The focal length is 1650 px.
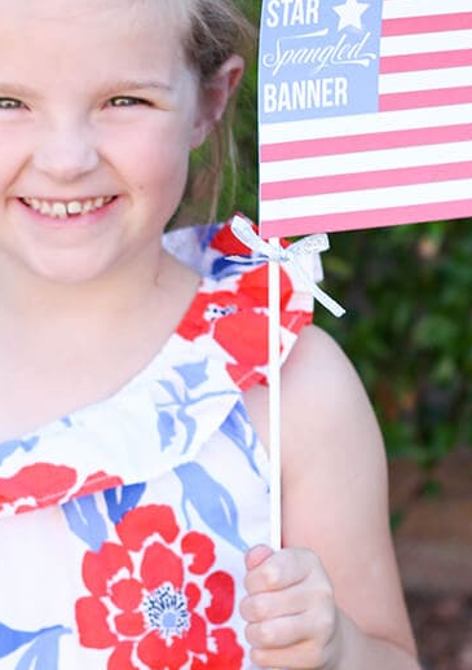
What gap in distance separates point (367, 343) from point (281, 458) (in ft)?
3.84

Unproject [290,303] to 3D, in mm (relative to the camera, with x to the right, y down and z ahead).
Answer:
(49, -29, 1493)

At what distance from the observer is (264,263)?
156cm

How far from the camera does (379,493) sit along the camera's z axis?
1.48m

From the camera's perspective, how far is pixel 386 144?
4.21 feet

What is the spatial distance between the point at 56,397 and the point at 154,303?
13cm

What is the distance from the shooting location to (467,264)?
8.44ft

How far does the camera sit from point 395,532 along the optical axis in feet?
9.79

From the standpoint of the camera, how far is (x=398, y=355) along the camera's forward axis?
2.73 m

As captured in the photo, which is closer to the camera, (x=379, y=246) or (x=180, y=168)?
(x=180, y=168)

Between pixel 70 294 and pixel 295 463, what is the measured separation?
10.0 inches

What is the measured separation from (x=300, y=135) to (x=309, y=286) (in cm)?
17

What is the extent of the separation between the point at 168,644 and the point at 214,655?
4 cm

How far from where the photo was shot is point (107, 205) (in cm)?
138

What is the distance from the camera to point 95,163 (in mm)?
1332

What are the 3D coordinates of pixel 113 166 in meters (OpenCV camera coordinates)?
(-0.10, -0.14, 1.34)

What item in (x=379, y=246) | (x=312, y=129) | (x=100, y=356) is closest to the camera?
(x=312, y=129)

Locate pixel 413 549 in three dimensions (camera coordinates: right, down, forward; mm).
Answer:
(324, 391, 3080)

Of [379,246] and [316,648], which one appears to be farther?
[379,246]

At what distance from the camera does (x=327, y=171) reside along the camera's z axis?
1.27 metres

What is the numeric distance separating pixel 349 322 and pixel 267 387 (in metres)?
1.18

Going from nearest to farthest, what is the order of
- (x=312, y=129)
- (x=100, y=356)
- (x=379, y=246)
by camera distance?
(x=312, y=129) < (x=100, y=356) < (x=379, y=246)

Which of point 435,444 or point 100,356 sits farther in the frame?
point 435,444
